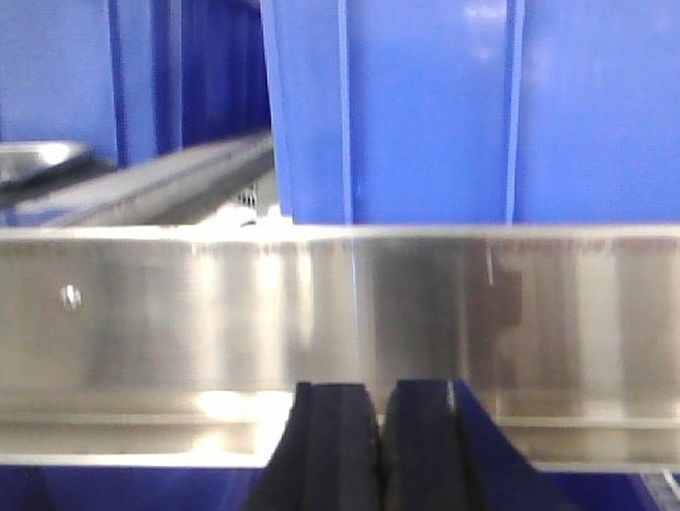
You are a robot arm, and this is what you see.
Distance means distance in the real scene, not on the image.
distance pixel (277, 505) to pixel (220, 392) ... 17 centimetres
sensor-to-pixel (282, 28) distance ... 26 centimetres
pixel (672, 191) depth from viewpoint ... 26 centimetres
